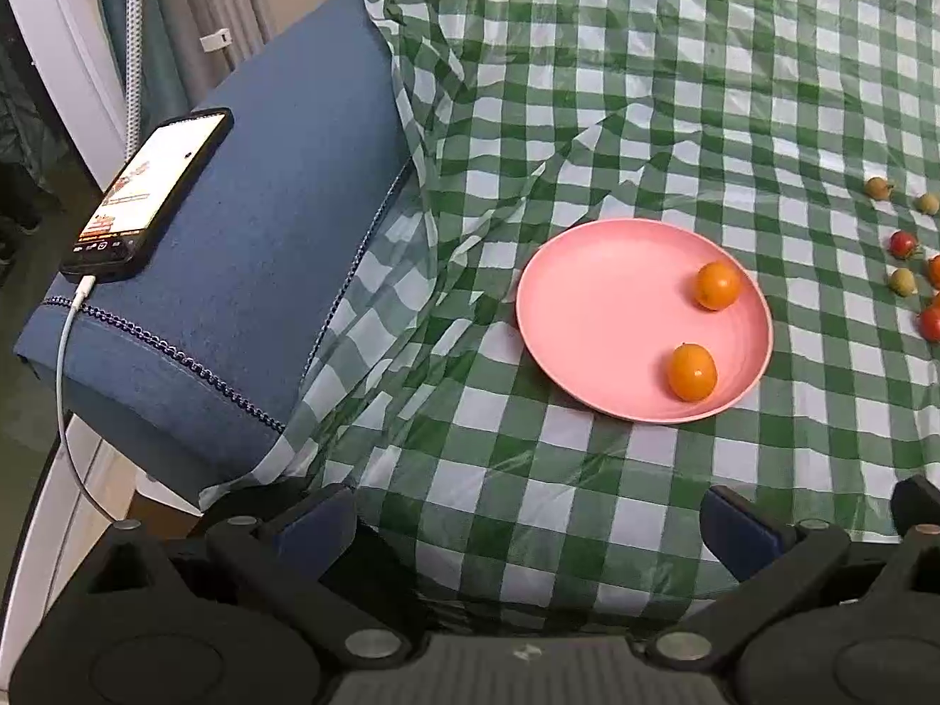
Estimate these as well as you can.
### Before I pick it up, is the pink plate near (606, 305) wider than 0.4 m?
No

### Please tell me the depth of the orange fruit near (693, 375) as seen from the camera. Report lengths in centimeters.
35.4 cm

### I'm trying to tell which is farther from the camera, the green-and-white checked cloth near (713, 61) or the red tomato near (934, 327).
The green-and-white checked cloth

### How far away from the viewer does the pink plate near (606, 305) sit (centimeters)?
41.4 cm

